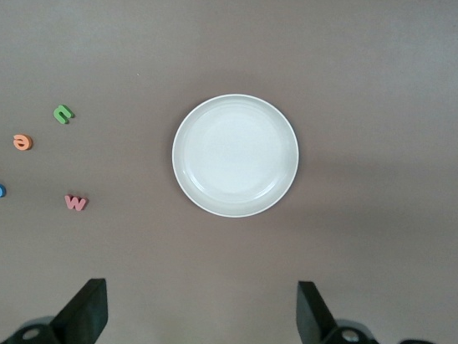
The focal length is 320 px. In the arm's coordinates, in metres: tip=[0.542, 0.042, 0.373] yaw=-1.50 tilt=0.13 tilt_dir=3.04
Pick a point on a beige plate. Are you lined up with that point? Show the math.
Beige plate: at (236, 155)
Spot straight below the gripper: (221, 152)
Gap right in the image ≈ 0.023 m
Gap up in the image ≈ -0.006 m
Image right, in the arm's axes = (cos(yaw), sin(yaw)) = (cos(-1.50), sin(-1.50)) = (0.071, -0.997)
Image up, in the arm's axes = (-sin(yaw), cos(yaw)) = (0.997, 0.071)
Move = gap right × image right + gap up × image up = 0.023 × (0.071, -0.997) + (-0.006) × (0.997, 0.071) = (-0.004, -0.023) m
Goal = tip + move = (0.542, 0.042) + (-0.004, -0.023) = (0.538, 0.019) m
Length of the move = √((-0.004)² + (-0.023)²) = 0.023 m
Lined up (within 0.02 m)? 0.023 ≥ 0.02, so no
